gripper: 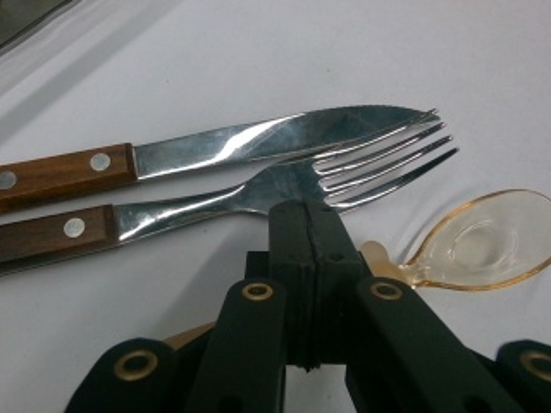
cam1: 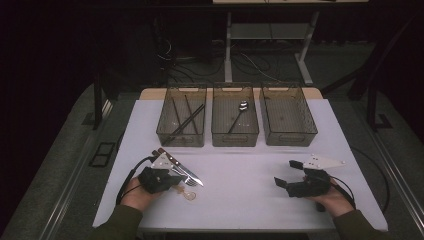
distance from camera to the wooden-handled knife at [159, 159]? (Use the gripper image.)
12.2 cm.
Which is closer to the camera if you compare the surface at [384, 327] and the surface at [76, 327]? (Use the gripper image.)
The surface at [384, 327].
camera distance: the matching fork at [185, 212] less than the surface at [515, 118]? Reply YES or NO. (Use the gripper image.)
YES.
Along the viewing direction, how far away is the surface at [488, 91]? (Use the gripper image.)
14.9 cm.
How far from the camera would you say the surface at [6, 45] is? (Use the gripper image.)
13.7 cm.
